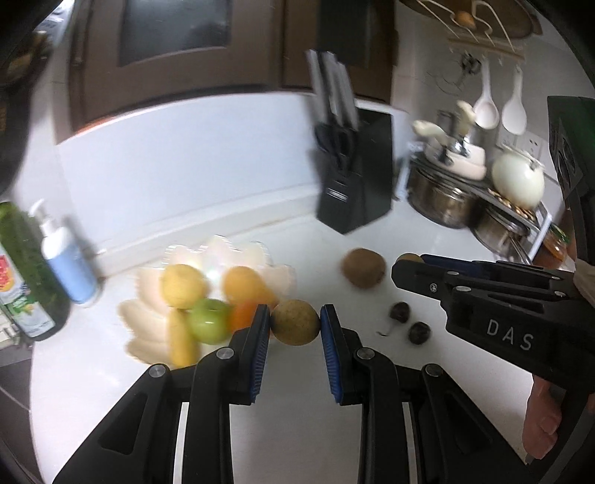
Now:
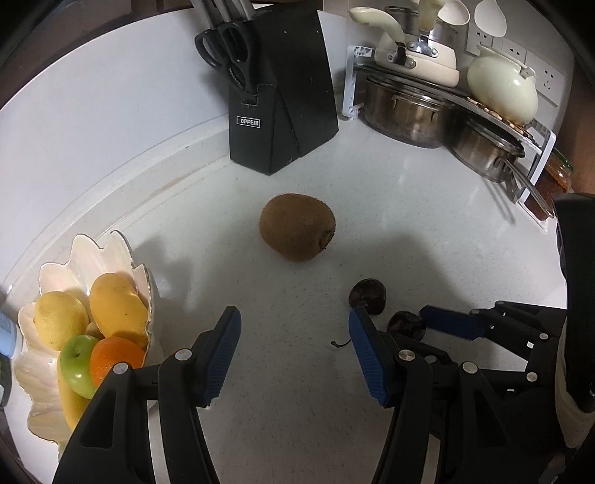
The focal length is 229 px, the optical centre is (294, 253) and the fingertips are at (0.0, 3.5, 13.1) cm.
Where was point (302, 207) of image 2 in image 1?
[369, 256]
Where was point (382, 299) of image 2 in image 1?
[408, 313]
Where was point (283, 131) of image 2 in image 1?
[358, 206]
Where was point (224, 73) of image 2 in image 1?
[328, 157]
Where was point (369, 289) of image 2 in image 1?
[401, 307]
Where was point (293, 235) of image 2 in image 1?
[362, 271]
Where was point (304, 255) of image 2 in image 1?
[367, 284]
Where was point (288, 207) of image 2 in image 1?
[361, 255]
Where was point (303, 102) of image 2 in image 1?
[374, 189]
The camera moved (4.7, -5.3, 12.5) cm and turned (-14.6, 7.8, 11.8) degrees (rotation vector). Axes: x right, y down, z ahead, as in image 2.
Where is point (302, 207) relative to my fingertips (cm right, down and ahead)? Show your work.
Match in image 1: (369, 256)
Lens distortion: too large to triangulate
Estimated depth ≈ 17.5 cm
Right of the camera = (x - centre x) × depth / focal length = (302 - 294) × 17.5 / 229 = 0.6 cm
Down from the camera = (y - centre y) × depth / focal length = (207 - 253) × 17.5 / 229 = -3.5 cm
From the fingertips = (right, down, depth) - fingertips = (0.6, -3.5, 17.5) - (0.0, 3.5, 13.1) = (0.6, -7.0, 4.4) cm
Between the fingers? no
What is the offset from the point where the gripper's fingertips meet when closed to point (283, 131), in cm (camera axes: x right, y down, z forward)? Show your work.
Match in image 1: (358, 206)
Lens distortion: too large to triangulate
Estimated depth ≈ 24.9 cm
Right of the camera ≈ -1.3 cm
Down from the camera ≈ -14.7 cm
From the fingertips = (right, down, depth) - fingertips = (-1.3, -14.7, 24.9) - (0.0, 3.5, 13.1) = (-1.3, -18.2, 11.8) cm
Between the fingers? no
